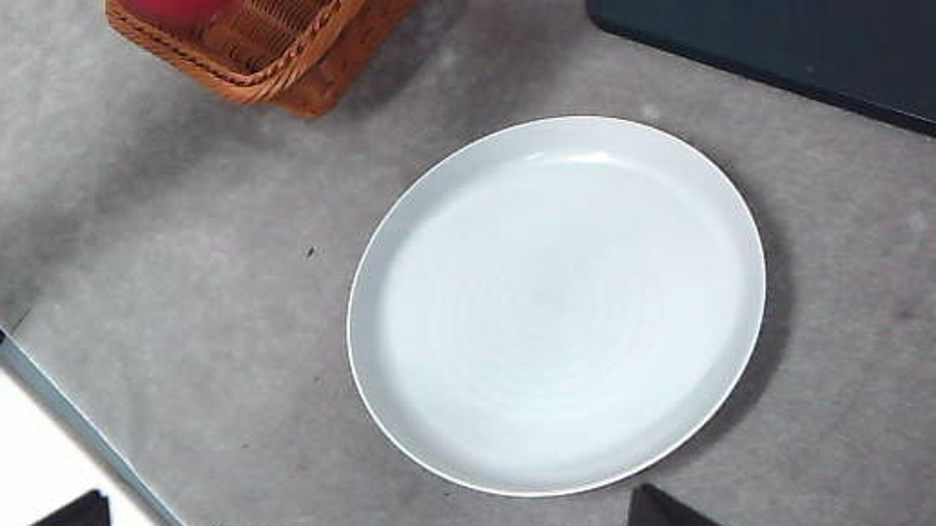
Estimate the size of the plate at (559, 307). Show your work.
Real size ~ 18.5 cm
Edge pixels: (347, 307), (764, 307)
Size in the image = 764 - 347 = 417 px
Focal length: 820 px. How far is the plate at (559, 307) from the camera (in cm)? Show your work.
Depth = focal length * real size / size in the image = 820 * 18.5 / 417 = 36.4 cm
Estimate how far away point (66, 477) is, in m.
0.455
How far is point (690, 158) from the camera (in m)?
0.362
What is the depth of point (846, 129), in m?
0.354
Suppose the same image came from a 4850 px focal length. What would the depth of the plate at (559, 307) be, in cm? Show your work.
Depth = focal length * real size / size in the image = 4850 * 18.5 / 417 = 215.2 cm
